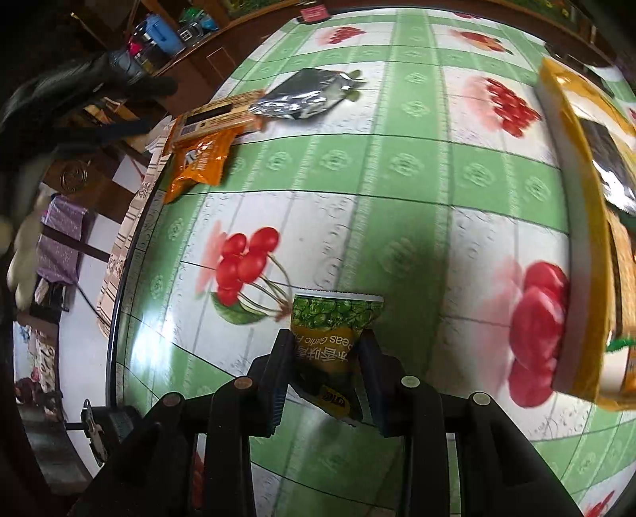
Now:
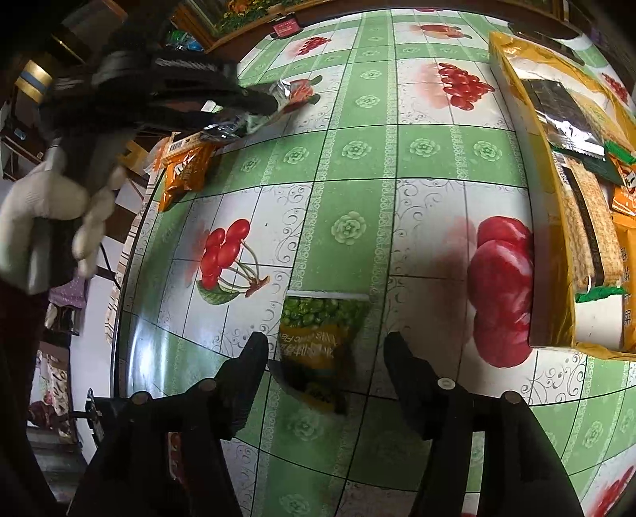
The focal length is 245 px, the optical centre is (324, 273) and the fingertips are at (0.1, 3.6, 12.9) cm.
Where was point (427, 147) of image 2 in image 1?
[481, 175]
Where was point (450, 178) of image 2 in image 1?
[503, 213]
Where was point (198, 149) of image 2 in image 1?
[216, 135]
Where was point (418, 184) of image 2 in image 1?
[472, 216]
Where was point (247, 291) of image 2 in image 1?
[278, 316]
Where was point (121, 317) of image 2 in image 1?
[119, 318]
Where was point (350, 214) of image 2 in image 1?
[401, 241]
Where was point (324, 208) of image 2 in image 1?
[371, 229]
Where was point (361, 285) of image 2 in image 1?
[409, 322]
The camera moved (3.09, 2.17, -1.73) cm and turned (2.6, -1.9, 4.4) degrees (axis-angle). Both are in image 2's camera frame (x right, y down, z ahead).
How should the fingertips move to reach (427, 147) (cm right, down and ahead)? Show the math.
Same point in image 1: (481, 175)
Lens distortion: too large to triangulate
Estimated depth ≈ 14.7 cm
Right of the camera ≈ 7.4 cm
Down from the camera ≈ -9.0 cm
Offset = (right, down, depth) - fingertips = (7.4, -9.0, 14.7) - (0.1, 3.6, 12.9) = (7.3, -12.6, 1.8) cm
Between the fingers? no
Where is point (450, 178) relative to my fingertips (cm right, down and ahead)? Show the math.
Same point in image 1: (503, 213)
Lens distortion: too large to triangulate
Estimated depth ≈ 13.6 cm
Right of the camera ≈ 8.2 cm
Down from the camera ≈ -6.2 cm
Offset = (right, down, depth) - fingertips = (8.2, -6.2, 13.6) - (0.1, 3.6, 12.9) = (8.1, -9.8, 0.7) cm
Between the fingers? no
